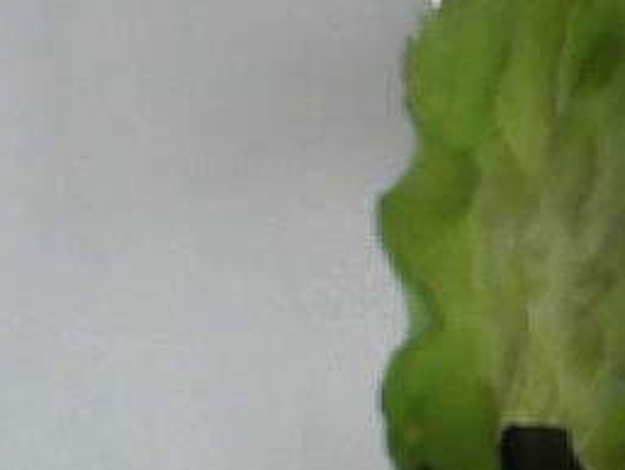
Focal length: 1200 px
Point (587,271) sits 164 mm from the camera.
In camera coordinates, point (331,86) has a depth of 177 mm.
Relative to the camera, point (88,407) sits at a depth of 199 mm.
